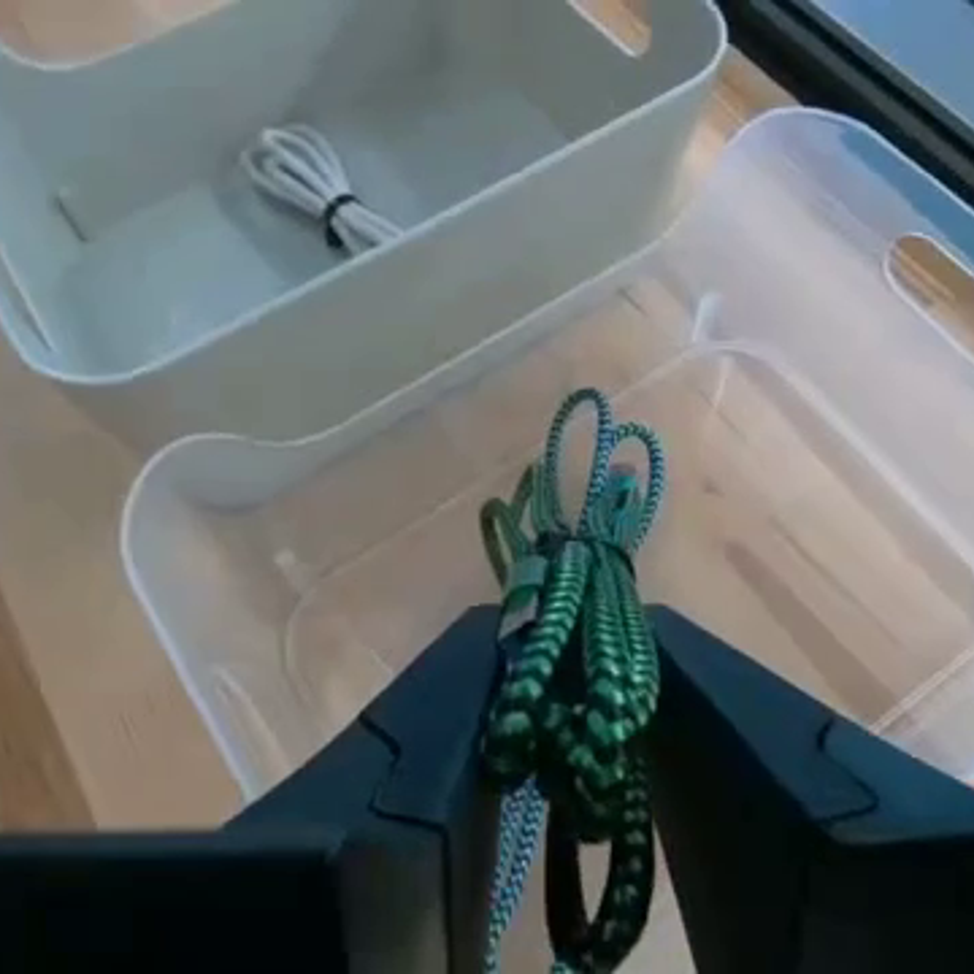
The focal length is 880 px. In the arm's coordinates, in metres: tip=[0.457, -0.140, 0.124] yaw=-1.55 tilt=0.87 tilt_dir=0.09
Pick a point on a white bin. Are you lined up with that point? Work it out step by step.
White bin: at (198, 258)
Spot straight below the gripper: (579, 640)
Gap right in the image ≈ -0.122 m
Gap up in the image ≈ 0.178 m
Image right, in the arm's axes = (cos(yaw), sin(yaw)) = (cos(-1.55), sin(-1.55)) = (0.021, -1.000)
Image up, in the arm's axes = (-sin(yaw), cos(yaw)) = (1.000, 0.021)
Move = gap right · image right + gap up · image up = -0.122 · (0.021, -1.000) + 0.178 · (1.000, 0.021) = (0.175, 0.126) m
Target = tip + move = (0.457, -0.140) + (0.175, 0.126) = (0.632, -0.014) m
Distance to move = √(0.175² + 0.126²) = 0.216 m
Lined up (within 0.02 m)? 0.216 ≥ 0.02, so no
